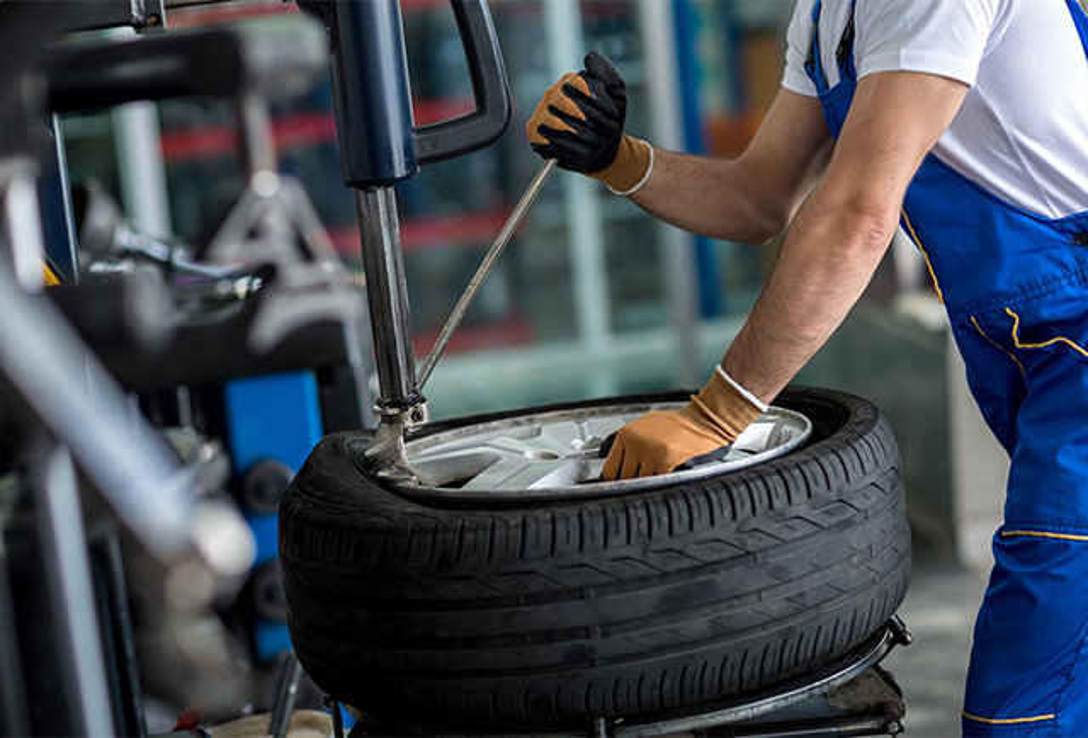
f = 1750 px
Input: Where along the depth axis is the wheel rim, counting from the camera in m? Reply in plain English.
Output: The range from the camera to the wheel rim is 1.89 m.
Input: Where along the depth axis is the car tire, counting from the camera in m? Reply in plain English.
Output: The range from the camera to the car tire is 1.54 m.
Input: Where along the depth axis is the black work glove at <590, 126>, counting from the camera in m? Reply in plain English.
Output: The range from the camera to the black work glove at <590, 126> is 2.11 m.
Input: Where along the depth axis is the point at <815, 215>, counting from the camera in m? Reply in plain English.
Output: The range from the camera to the point at <815, 215> is 1.81 m.
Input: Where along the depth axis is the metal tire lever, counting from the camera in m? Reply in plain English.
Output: The range from the camera to the metal tire lever is 1.87 m.
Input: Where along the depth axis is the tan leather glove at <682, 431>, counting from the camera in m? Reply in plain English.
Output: The range from the camera to the tan leather glove at <682, 431> is 1.78 m.
